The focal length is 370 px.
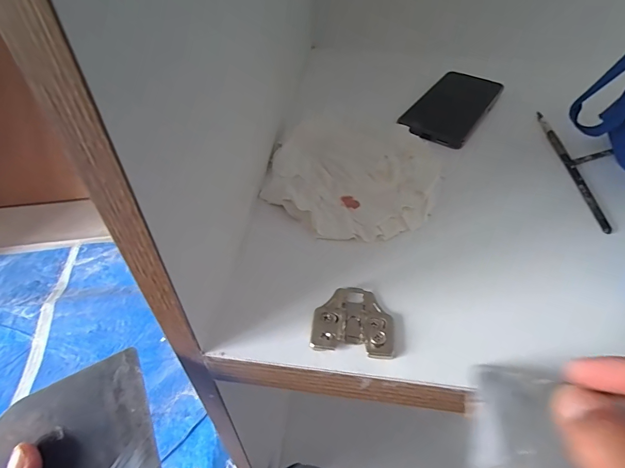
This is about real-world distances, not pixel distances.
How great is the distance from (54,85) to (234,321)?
17.7cm

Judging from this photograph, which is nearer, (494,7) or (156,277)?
(156,277)

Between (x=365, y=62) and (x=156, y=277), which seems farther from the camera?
(x=365, y=62)

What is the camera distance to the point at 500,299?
0.284 meters

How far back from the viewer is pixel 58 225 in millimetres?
1274

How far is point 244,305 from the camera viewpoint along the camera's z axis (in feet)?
0.849

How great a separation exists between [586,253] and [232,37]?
437 mm

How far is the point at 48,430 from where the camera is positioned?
0.221 m

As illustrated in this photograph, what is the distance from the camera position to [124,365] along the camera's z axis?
0.734ft

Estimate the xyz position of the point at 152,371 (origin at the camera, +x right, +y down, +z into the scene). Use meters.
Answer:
(-0.381, 0.327, 0.872)

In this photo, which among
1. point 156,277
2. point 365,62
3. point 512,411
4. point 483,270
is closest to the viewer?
point 156,277

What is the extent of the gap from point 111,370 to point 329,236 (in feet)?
0.580

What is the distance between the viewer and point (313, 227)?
0.305 metres

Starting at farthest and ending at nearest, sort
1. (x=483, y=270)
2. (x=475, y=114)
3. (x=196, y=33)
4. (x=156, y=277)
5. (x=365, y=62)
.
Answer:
(x=365, y=62) > (x=475, y=114) > (x=196, y=33) > (x=483, y=270) > (x=156, y=277)

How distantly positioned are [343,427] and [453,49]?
0.807 meters

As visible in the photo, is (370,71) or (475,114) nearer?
(475,114)

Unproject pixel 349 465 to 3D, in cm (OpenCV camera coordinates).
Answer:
(7.5, 47.1, 74.4)

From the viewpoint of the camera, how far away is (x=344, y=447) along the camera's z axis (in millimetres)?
761

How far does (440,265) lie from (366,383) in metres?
0.117

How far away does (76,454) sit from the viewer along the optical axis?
21.9 cm

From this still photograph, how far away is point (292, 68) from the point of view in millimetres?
584

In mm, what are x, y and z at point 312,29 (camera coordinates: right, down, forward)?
(0, -328, 586)

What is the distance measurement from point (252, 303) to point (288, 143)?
0.595 ft
